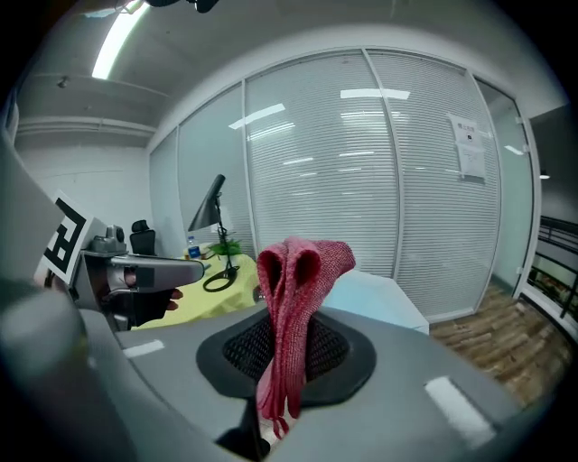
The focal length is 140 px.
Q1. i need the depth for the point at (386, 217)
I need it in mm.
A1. about 836 millimetres

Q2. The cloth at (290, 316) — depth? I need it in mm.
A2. about 73 millimetres

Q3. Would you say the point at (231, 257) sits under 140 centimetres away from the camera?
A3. yes

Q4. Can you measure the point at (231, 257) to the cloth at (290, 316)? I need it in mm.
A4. about 749 millimetres

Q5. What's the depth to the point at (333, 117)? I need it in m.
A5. about 0.781 metres

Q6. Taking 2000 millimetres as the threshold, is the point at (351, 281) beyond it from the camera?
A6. no

